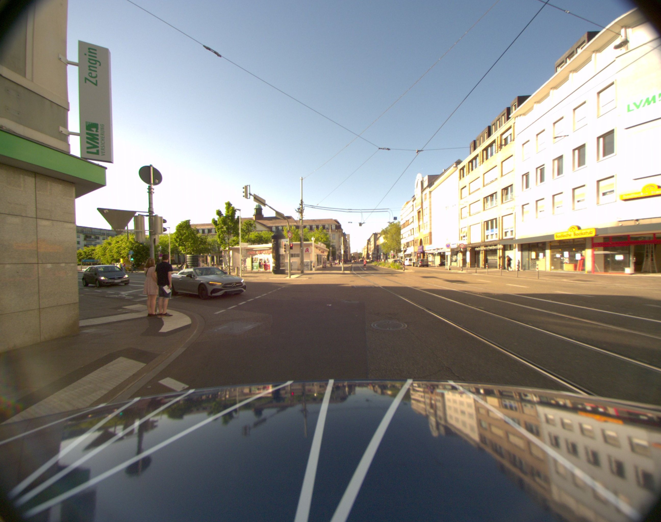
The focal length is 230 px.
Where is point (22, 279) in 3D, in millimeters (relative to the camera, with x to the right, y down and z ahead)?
(-5644, 283, 4238)

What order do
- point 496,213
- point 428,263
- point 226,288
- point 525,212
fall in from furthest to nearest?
point 428,263 > point 496,213 > point 525,212 > point 226,288

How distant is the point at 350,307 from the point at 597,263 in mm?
20598

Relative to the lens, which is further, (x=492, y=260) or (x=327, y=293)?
(x=492, y=260)

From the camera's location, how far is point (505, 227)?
2663 cm

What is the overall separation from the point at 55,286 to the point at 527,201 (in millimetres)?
31539

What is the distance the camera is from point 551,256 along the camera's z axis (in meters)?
20.2

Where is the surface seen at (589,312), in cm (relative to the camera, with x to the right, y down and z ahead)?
(741, 141, 666)

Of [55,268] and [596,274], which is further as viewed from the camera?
[596,274]

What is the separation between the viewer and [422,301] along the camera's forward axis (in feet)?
28.6

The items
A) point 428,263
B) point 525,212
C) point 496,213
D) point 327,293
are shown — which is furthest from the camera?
point 428,263

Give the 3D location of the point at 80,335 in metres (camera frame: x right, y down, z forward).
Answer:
(-5.88, 1.67, 5.43)

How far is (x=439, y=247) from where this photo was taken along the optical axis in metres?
47.1

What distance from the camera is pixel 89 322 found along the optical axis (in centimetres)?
665

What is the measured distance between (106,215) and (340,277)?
16.0m

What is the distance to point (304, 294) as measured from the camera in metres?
11.2

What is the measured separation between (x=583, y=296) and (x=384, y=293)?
767 cm

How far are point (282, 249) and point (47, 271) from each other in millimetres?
21824

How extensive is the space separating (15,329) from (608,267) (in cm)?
3275

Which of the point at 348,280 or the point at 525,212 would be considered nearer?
the point at 348,280

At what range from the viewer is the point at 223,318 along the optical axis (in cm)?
702

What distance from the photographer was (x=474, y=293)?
10250 mm

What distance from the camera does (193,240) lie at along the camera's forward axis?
31.4 metres
